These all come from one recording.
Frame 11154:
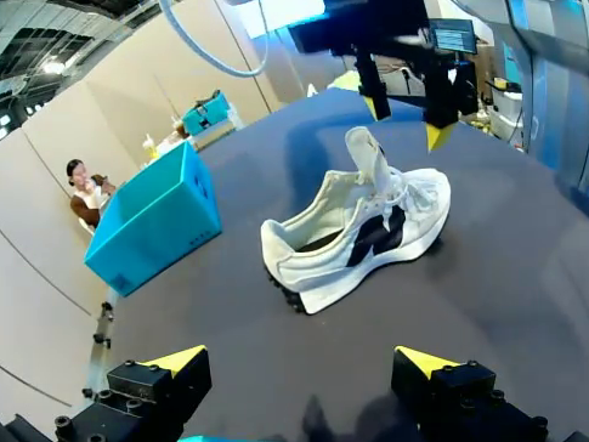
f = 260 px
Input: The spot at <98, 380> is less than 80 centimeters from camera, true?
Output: no
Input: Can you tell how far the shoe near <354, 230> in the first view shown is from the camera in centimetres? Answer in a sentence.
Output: The distance from the camera to the shoe near <354, 230> in the first view shown is 27.5 centimeters.
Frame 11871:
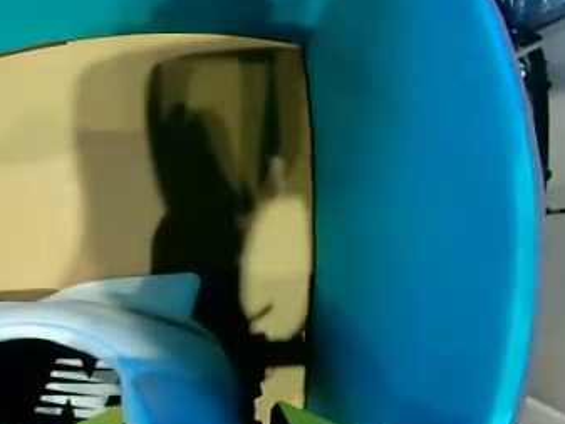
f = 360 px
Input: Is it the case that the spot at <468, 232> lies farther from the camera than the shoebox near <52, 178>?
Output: no
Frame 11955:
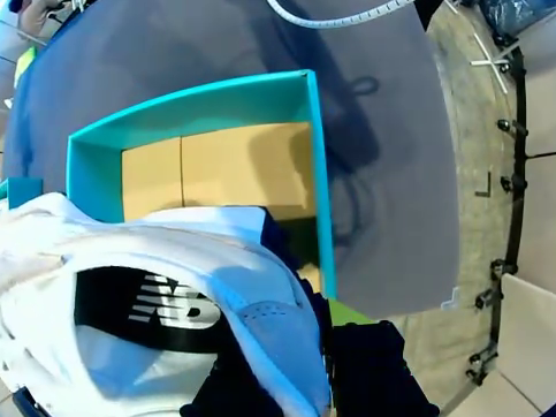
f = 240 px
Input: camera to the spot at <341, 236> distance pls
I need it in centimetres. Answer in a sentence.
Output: The depth of the spot at <341, 236> is 35.4 centimeters.
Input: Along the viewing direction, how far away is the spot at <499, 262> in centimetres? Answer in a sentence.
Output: The distance from the camera to the spot at <499, 262> comes out to 97.5 centimeters.
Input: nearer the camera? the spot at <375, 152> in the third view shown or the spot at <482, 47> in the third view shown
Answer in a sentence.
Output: Between the spot at <375, 152> in the third view shown and the spot at <482, 47> in the third view shown, the one more in the foreground is the spot at <375, 152> in the third view shown.
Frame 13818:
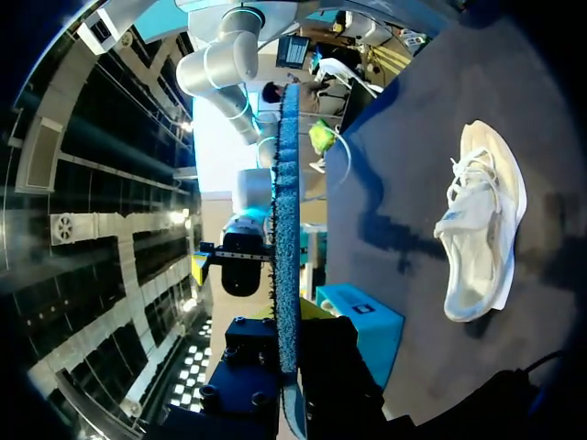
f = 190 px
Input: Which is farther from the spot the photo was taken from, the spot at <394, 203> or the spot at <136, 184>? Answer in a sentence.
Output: When the spot at <394, 203> and the spot at <136, 184> are compared by camera distance, the farther is the spot at <136, 184>.
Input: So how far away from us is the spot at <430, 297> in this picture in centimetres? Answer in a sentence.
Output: The spot at <430, 297> sits 31.4 centimeters from the camera.
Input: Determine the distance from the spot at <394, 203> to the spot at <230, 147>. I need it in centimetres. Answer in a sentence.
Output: The straight-line distance between the spot at <394, 203> and the spot at <230, 147> is 172.7 centimeters.
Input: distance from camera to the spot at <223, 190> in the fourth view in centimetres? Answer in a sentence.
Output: In camera coordinates, the spot at <223, 190> in the fourth view has a depth of 200.0 centimeters.
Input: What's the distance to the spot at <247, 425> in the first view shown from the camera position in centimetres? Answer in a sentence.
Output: Seen from the camera, the spot at <247, 425> in the first view shown lies at a depth of 22.4 centimeters.
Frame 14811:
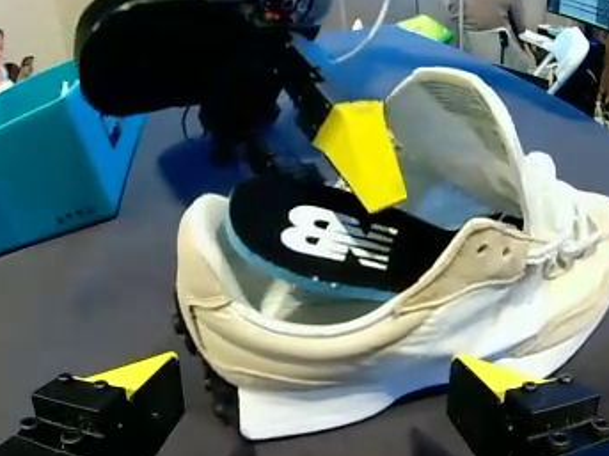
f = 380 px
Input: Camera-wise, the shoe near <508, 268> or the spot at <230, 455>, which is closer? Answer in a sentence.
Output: Comparing how far the shoe near <508, 268> and the spot at <230, 455> are from the camera, the nearer is the shoe near <508, 268>.
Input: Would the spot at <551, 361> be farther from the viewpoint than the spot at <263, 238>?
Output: yes
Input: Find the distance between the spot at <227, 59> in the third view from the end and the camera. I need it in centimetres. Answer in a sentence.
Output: The spot at <227, 59> in the third view from the end appears at a camera distance of 36.7 centimeters.
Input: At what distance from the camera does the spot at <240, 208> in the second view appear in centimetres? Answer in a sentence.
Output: The camera sees the spot at <240, 208> in the second view at a depth of 19.0 centimeters.
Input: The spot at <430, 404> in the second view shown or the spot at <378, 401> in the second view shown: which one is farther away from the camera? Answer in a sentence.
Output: Between the spot at <430, 404> in the second view shown and the spot at <378, 401> in the second view shown, the more distant from the lens is the spot at <378, 401> in the second view shown.
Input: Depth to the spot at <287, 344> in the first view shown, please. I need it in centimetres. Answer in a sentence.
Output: Measured from the camera, the spot at <287, 344> in the first view shown is 29.1 centimeters away.
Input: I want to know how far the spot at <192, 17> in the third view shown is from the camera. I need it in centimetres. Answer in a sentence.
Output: From where the picture was taken, the spot at <192, 17> in the third view shown is about 37.4 centimeters away.
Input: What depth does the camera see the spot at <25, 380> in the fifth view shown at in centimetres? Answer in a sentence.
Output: The spot at <25, 380> in the fifth view shown lies at roughly 21.4 centimeters from the camera.
